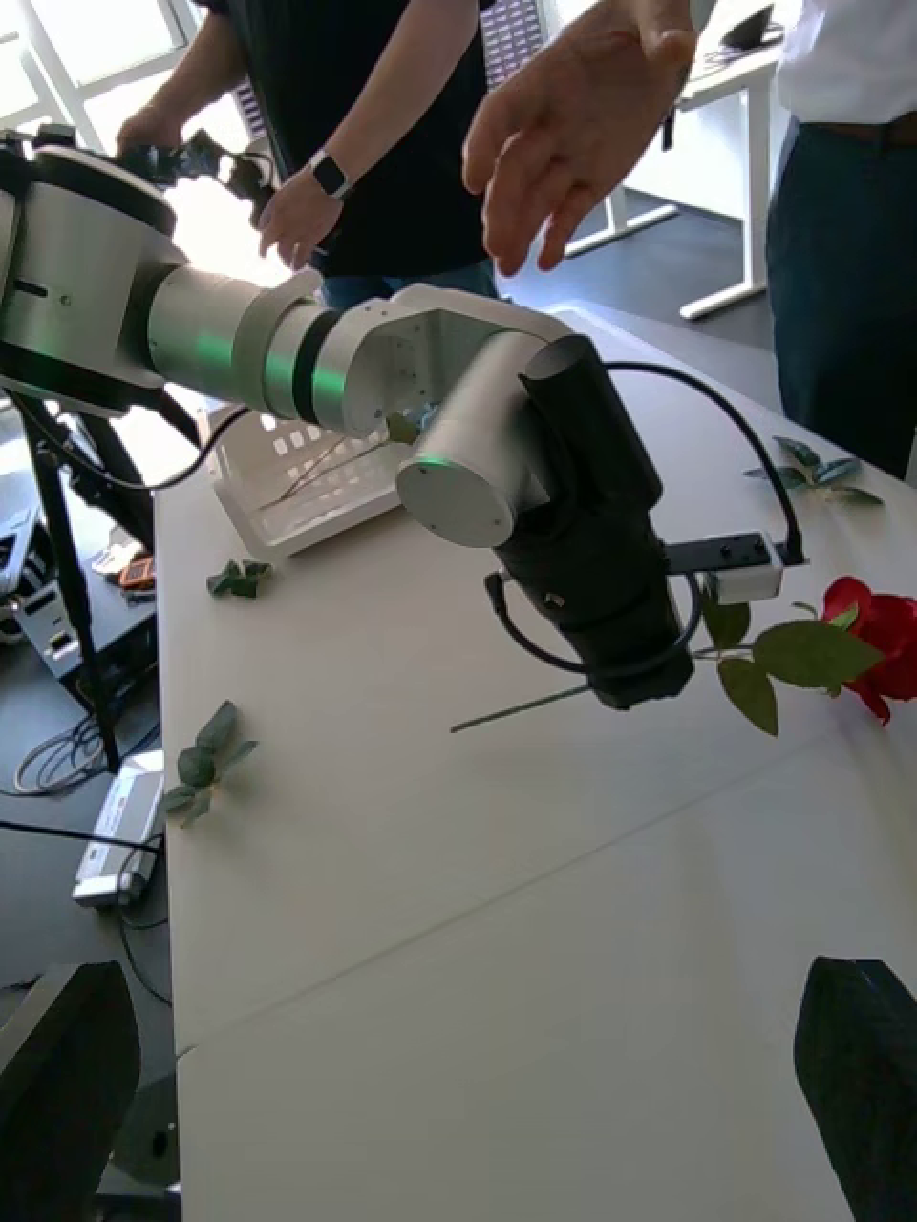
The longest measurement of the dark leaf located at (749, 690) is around 5.4 centimeters.
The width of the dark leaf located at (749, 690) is 2.8 centimeters.
